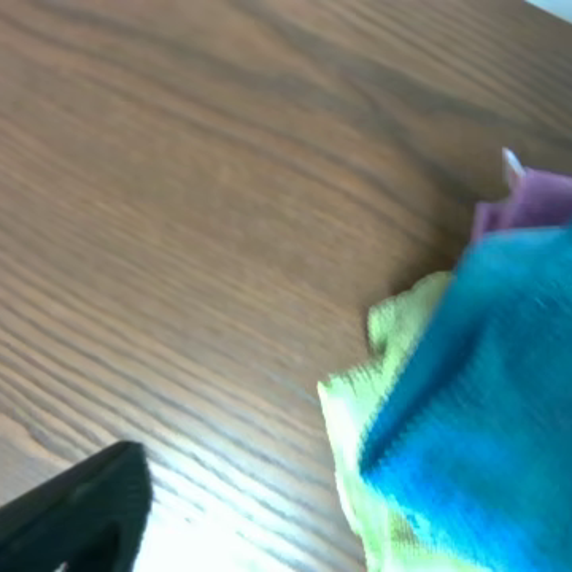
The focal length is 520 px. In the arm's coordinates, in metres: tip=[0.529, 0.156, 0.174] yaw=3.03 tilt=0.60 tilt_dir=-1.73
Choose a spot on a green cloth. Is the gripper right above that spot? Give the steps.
Green cloth: at (353, 391)
Spot straight below the gripper: (346, 411)
Gap right in the picture ~ 0.002 m
Gap up in the picture ~ 0.008 m
Picture right, in the arm's axes = (cos(yaw), sin(yaw)) = (cos(3.03), sin(3.03)) = (-0.994, 0.111)
Picture up, in the arm's axes = (-sin(yaw), cos(yaw)) = (-0.111, -0.994)
Move = gap right * picture right + gap up * picture up = 0.002 * (-0.994, 0.111) + 0.008 * (-0.111, -0.994) = (-0.003, -0.008) m
New position = tip + move = (0.529, 0.156) + (-0.003, -0.008) = (0.526, 0.148) m
Length of the move = sqrt((-0.003)**2 + (-0.008)**2) = 0.009 m
Lined up (within 0.02 m)? 0.009 < 0.02, so yes
